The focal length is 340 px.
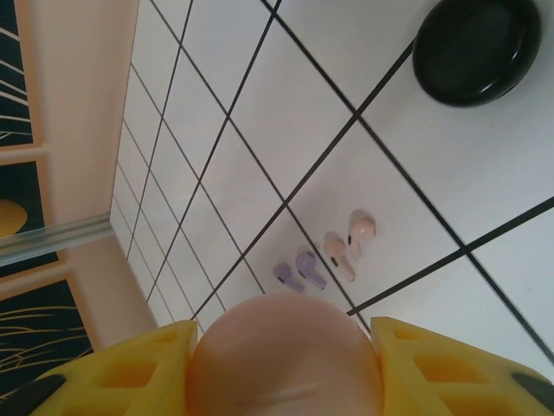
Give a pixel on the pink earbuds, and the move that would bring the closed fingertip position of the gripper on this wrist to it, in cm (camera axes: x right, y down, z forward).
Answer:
[351, 241], offset (5.0, -1.3, 14.8)

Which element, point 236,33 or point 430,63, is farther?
point 236,33

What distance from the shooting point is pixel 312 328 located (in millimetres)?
77

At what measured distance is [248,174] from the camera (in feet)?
1.030

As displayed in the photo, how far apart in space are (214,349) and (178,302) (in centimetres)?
50.2

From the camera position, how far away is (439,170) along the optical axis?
18.3cm

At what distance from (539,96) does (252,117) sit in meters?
0.198

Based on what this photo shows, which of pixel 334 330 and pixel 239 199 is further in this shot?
pixel 239 199

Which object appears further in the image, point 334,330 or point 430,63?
point 430,63

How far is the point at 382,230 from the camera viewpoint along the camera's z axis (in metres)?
0.220

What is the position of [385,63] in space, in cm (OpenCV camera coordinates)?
(6.1, -8.3, 19.0)

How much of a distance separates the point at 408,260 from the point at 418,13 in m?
0.137

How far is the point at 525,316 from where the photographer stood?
16.9 cm

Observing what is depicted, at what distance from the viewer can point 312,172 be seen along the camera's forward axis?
254mm

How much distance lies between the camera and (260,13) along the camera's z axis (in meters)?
0.251

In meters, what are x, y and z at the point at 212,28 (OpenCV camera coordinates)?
(-0.056, -0.160, 0.297)

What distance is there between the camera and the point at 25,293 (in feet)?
2.168

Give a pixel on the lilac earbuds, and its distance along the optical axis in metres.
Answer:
[305, 264], 0.271 metres

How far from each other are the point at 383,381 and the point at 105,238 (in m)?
0.820
